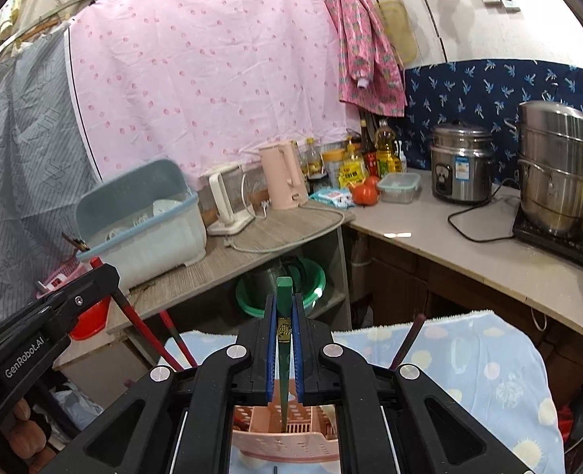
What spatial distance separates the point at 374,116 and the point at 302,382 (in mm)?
1237

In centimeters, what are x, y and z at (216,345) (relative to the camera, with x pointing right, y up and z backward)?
(-15.0, -21.8, -45.0)

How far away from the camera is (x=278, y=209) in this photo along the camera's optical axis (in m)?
0.927

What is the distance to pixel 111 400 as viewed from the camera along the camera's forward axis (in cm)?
55.1

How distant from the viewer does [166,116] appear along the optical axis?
70.3 centimetres

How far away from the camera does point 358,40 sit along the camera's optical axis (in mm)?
786

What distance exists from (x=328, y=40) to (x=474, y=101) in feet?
2.394

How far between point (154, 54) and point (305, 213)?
81.0 centimetres

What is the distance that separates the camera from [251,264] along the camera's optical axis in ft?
2.070

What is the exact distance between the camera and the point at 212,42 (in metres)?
0.687

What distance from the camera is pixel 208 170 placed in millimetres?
812

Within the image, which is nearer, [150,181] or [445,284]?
[445,284]

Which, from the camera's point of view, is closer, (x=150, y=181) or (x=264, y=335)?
(x=264, y=335)

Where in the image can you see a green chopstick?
(285, 289)

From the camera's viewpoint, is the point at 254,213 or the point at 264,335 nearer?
the point at 264,335

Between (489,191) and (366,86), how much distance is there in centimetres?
64.6

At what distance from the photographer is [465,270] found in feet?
1.471

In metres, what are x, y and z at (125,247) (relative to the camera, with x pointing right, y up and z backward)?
(-0.434, -0.025, -0.540)

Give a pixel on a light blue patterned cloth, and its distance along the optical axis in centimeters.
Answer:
(462, 358), 28.3 centimeters
